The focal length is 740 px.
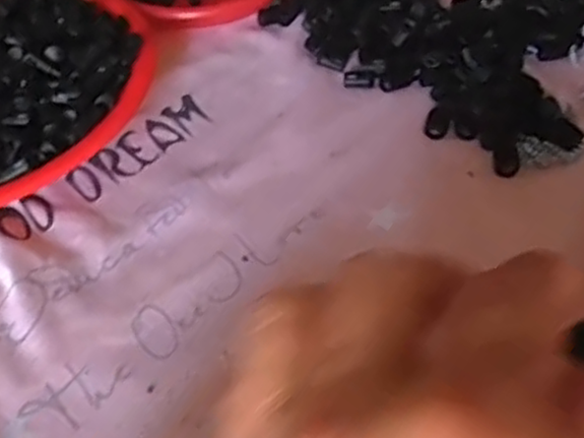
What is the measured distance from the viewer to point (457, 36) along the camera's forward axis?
484mm

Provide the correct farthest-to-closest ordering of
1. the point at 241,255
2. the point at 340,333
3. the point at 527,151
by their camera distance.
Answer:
the point at 527,151 → the point at 241,255 → the point at 340,333

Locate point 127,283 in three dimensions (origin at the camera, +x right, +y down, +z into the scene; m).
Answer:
(-0.086, 0.033, 0.387)

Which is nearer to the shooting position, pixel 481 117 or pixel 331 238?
pixel 331 238

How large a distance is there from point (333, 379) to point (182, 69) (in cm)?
38.7

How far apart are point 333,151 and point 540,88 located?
0.462 feet

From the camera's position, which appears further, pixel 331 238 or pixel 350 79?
pixel 350 79

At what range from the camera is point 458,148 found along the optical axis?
44.6 centimetres

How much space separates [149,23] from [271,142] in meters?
0.13

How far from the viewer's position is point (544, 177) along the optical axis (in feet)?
1.40

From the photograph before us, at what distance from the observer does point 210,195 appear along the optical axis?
423mm

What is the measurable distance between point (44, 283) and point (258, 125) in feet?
0.54

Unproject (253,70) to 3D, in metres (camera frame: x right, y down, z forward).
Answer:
(-0.027, -0.102, 0.499)

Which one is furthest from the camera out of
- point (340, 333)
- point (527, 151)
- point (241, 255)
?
point (527, 151)

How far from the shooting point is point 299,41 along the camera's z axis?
51.6cm

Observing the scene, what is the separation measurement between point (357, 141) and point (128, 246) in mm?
150

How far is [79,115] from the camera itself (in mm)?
426

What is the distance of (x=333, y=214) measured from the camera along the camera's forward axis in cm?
41.7

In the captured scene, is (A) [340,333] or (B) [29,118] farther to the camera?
(B) [29,118]

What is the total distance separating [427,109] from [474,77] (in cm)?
4.1

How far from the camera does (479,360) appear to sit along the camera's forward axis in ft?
0.44

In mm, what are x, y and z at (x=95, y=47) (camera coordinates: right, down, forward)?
(-126, -111, 463)

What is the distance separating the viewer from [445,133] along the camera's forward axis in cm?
45.5
